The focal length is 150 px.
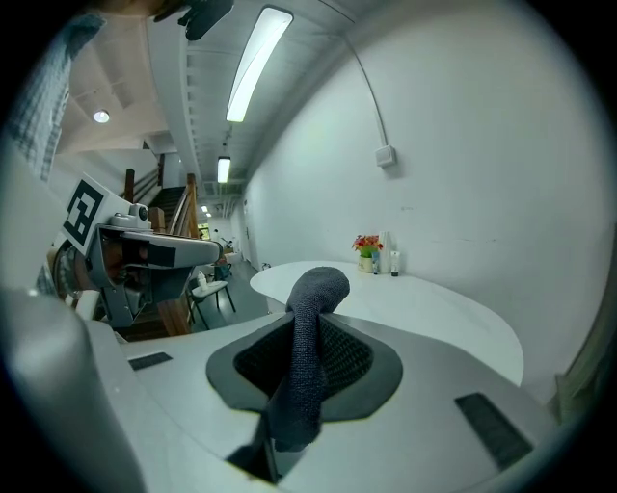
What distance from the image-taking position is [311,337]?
0.315ft

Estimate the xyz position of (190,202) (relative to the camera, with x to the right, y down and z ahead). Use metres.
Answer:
(-2.333, -0.857, 2.354)

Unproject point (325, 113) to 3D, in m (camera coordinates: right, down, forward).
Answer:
(0.127, -1.007, 0.872)

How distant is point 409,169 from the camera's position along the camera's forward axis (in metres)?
0.541

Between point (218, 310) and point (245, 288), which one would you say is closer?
point (218, 310)

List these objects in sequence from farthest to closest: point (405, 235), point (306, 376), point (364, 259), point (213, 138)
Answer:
point (213, 138) → point (364, 259) → point (405, 235) → point (306, 376)

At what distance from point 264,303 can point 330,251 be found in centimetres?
138.8

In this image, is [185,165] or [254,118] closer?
[254,118]

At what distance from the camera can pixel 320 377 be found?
83 mm

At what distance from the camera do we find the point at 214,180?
3171 mm

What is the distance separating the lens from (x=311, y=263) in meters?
1.027

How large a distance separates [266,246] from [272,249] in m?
0.315

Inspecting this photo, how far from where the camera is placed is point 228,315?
164.8 cm

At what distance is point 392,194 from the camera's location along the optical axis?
2.089ft

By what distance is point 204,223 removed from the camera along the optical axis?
12.670 ft

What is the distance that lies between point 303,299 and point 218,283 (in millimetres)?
1854

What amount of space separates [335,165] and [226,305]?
223.5 cm

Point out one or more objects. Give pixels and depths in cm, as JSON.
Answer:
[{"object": "cloth", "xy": [307, 356], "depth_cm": 9.1}]
